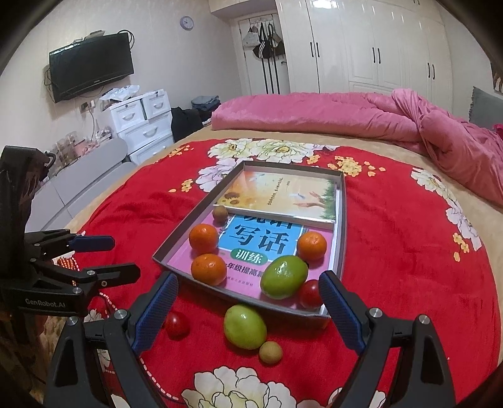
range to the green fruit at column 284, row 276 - 18.3 centimeters.
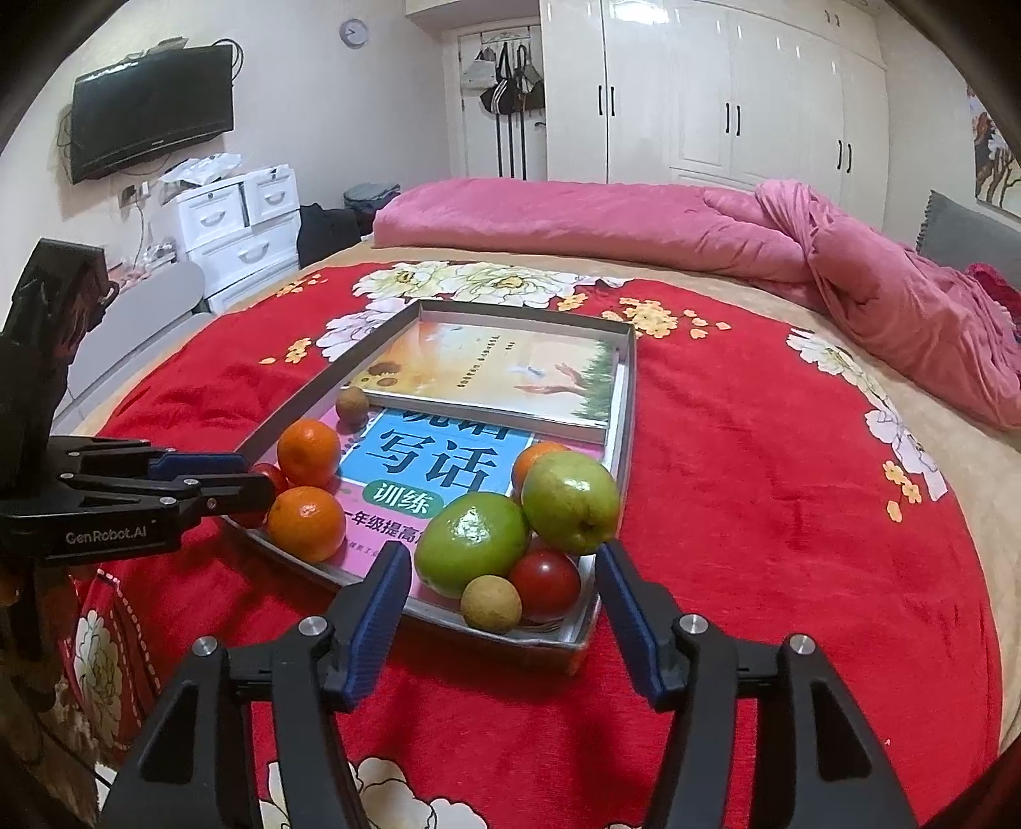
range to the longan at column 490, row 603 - 13.6 centimeters.
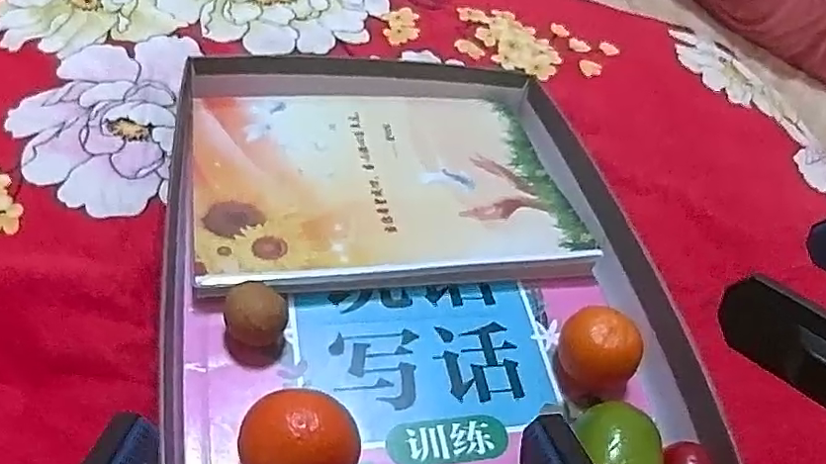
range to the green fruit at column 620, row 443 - 20.2 centimeters.
